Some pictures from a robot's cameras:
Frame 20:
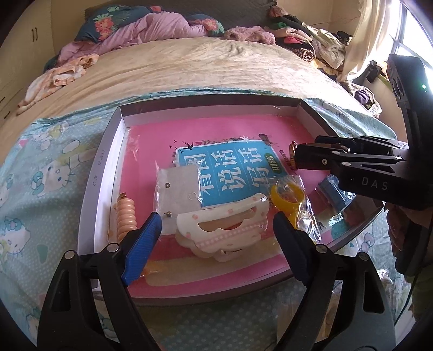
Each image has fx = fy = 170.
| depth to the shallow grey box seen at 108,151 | 158 mm |
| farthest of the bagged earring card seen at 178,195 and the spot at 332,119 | the spot at 332,119 |
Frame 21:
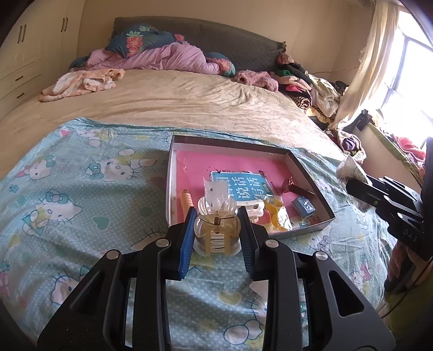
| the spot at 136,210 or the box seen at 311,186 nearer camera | the spot at 136,210 |
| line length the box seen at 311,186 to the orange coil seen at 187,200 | 274 mm |
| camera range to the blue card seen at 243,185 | 316 mm |
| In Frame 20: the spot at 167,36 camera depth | 876 mm |
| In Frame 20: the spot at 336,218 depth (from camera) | 149 mm |
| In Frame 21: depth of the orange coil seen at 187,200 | 244 mm |
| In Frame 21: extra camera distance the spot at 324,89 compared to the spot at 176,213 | 1188 mm |
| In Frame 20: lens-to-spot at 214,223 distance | 111 mm |
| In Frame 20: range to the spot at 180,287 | 104 mm |
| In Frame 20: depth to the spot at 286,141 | 221 mm |
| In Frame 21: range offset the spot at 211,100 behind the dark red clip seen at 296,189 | 381 mm |
